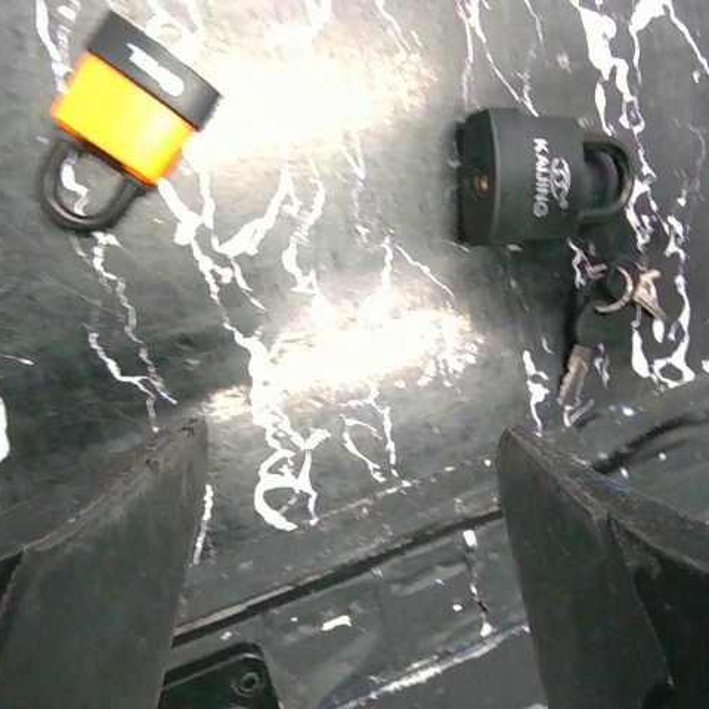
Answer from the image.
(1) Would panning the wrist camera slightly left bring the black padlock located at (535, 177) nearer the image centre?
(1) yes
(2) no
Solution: 2
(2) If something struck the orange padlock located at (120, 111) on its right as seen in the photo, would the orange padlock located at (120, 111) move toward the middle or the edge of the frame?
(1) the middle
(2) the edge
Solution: 2
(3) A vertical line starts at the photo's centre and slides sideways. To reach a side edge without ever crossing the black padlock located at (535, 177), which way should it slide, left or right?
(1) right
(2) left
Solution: 2
